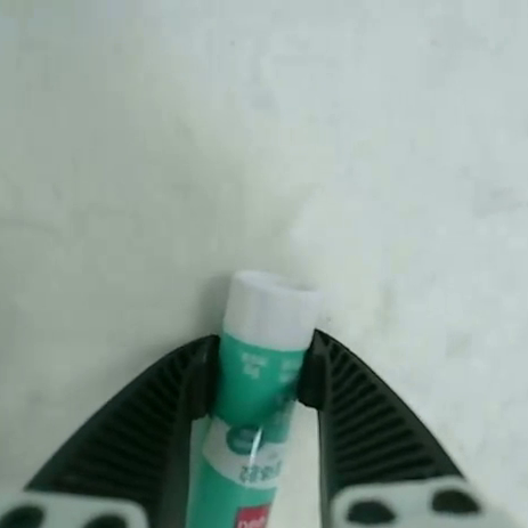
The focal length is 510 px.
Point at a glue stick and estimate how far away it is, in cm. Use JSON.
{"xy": [269, 319], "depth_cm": 11.9}
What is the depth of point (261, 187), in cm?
13.7
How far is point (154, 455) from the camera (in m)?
0.093
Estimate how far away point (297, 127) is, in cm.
13.3
